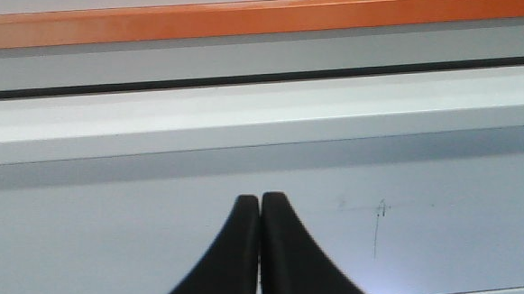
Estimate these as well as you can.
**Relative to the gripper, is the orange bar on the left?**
Yep

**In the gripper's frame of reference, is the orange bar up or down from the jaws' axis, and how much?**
Up by 11 mm

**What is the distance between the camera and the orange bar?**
Approx. 327 mm

